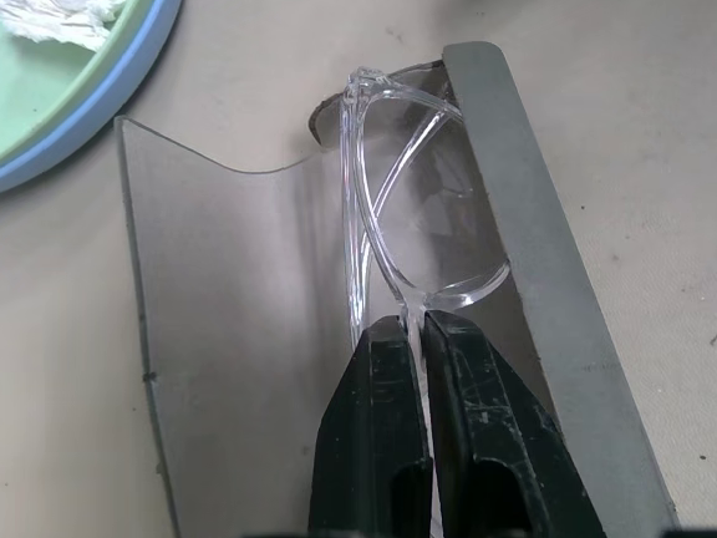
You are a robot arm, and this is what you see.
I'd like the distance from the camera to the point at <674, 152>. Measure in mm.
Roughly 142 mm from the viewpoint.
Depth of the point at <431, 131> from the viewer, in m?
About 0.135 m.
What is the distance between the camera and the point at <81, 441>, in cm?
Roughly 16.4 cm from the viewpoint.
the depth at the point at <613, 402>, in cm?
Roughly 9.6 cm from the viewpoint.
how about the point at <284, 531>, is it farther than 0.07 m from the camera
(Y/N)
Y
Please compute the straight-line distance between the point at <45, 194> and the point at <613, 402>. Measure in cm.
Just about 20.2 cm.
